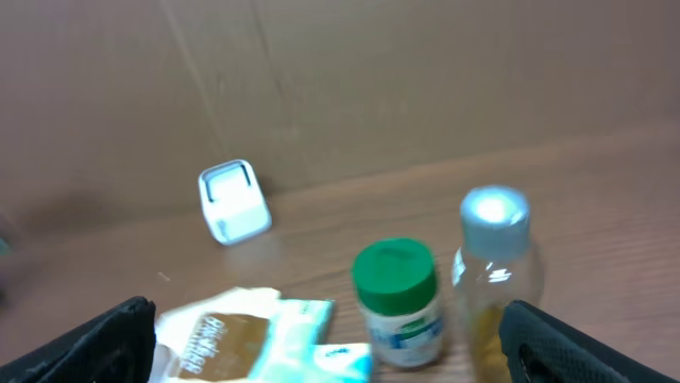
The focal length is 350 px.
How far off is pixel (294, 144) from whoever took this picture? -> 24.9 inches from the camera.
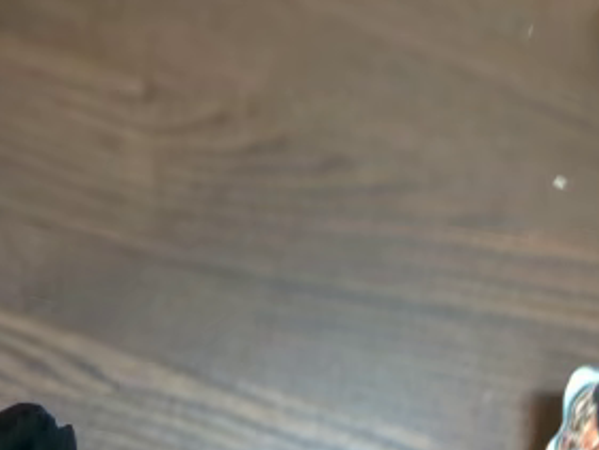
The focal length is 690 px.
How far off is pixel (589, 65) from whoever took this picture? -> 16.2 inches from the camera.
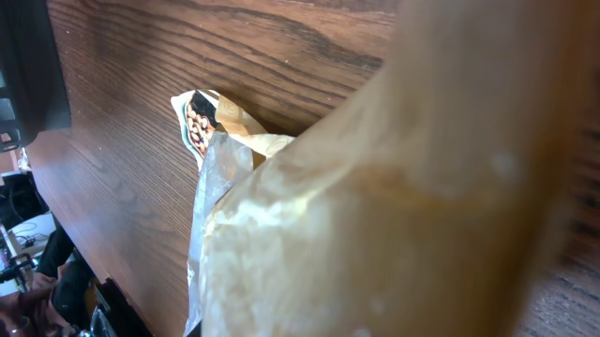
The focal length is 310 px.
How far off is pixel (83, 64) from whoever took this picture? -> 10.4 inches from the camera.
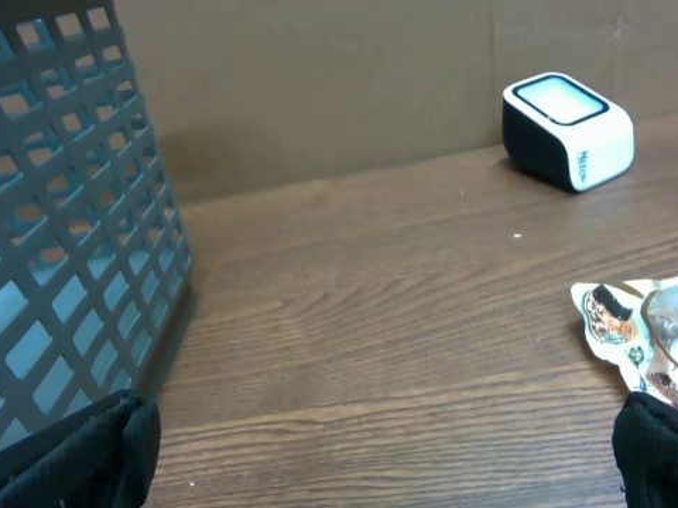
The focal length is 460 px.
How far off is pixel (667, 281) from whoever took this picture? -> 11.2 inches from the camera.
